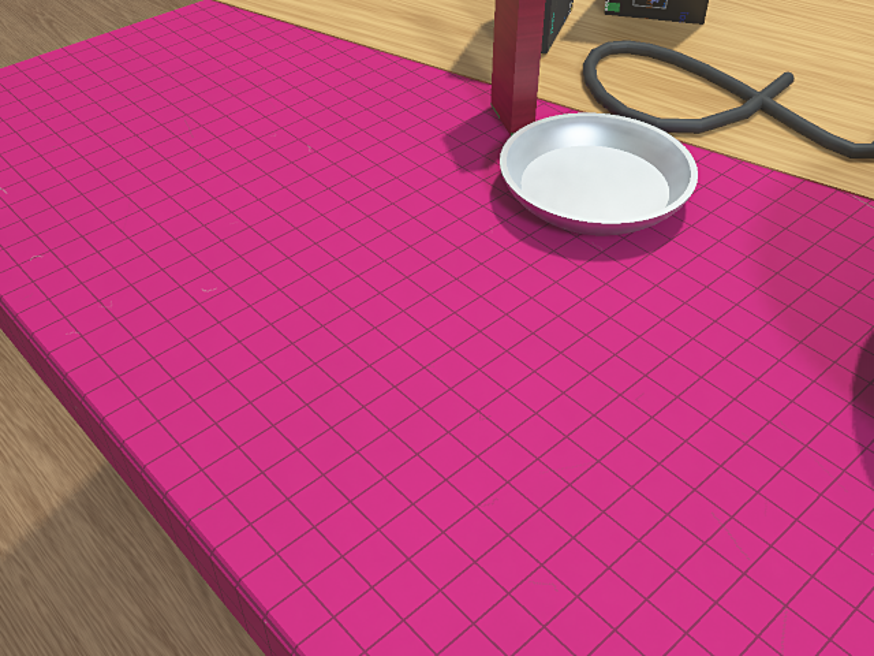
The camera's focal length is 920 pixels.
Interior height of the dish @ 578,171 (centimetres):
1.0
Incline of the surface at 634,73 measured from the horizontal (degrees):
0
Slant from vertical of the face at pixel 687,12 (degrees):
0
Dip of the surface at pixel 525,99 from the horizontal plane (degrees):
90
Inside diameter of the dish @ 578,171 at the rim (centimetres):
7.0
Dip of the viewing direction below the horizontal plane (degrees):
44
